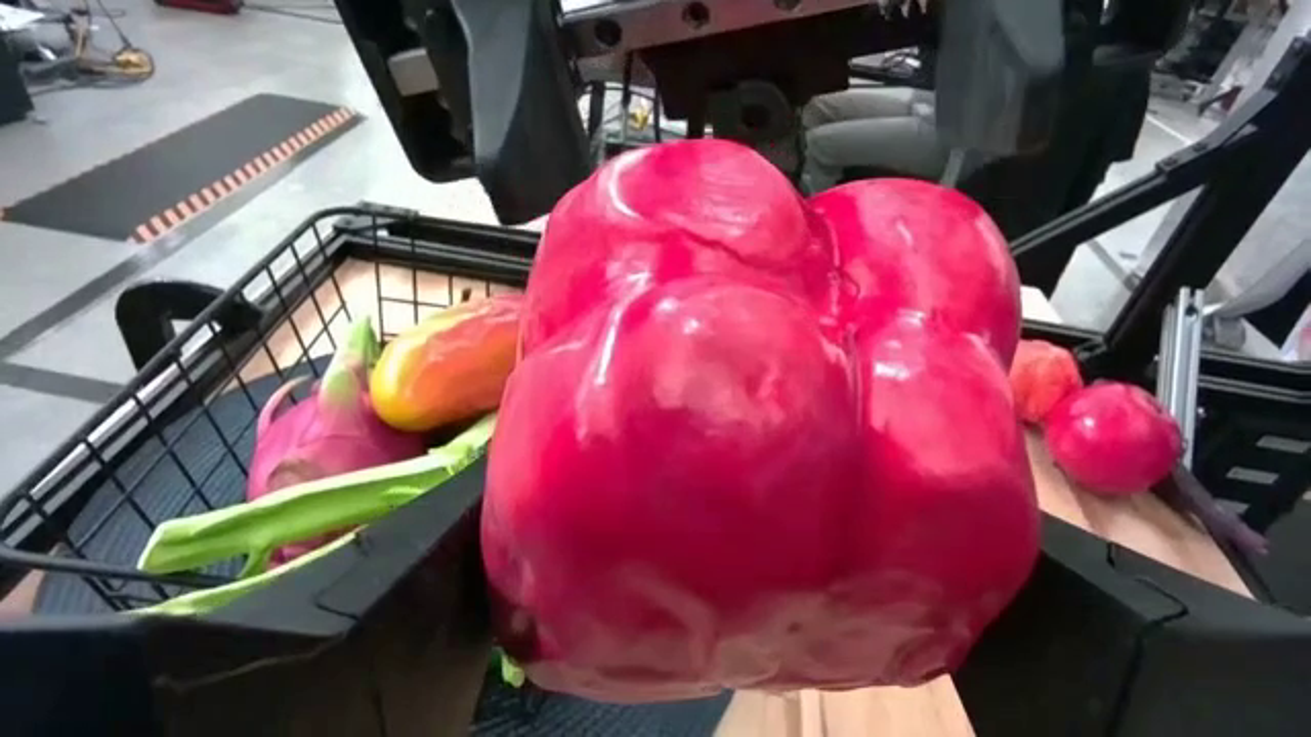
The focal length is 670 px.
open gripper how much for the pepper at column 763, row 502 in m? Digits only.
0.055
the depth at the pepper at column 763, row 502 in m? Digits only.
0.064
